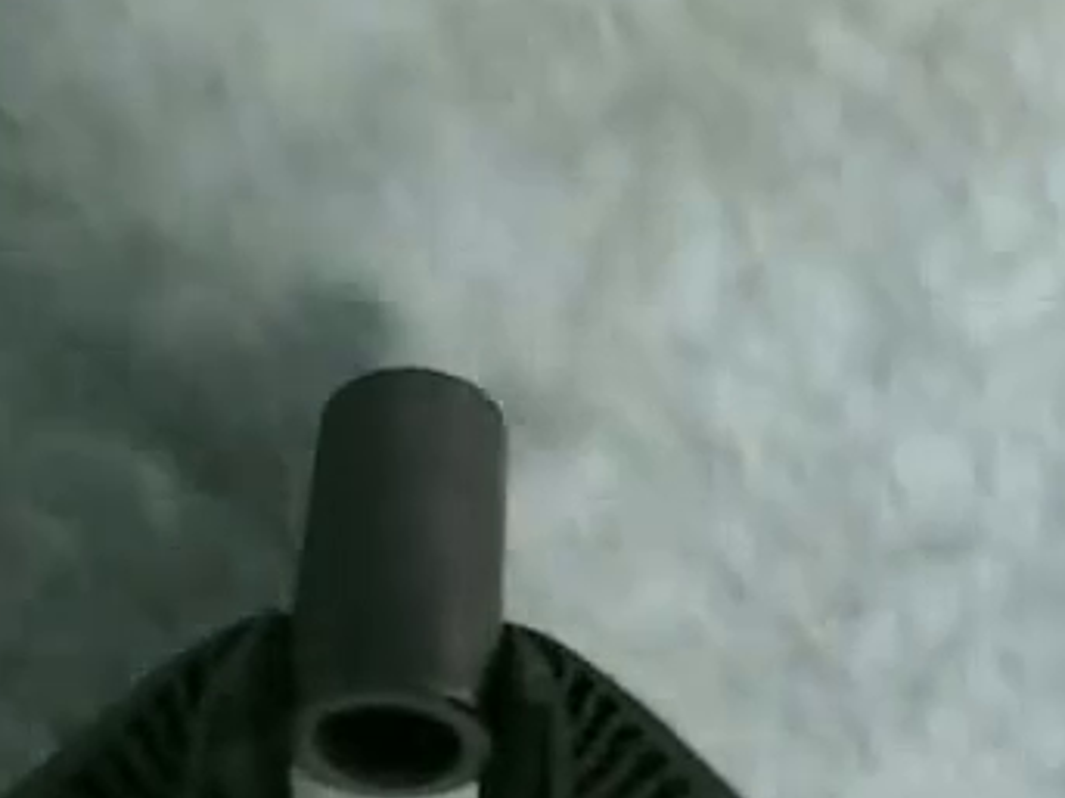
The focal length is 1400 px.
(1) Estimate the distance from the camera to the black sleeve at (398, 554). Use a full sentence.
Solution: The range from the camera to the black sleeve at (398, 554) is 121 mm.
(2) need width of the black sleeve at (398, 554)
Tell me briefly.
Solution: Edge to edge, the black sleeve at (398, 554) spans 18 mm.
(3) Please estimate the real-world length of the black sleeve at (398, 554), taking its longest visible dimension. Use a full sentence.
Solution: Along its longest axis, the black sleeve at (398, 554) measures 39 mm.
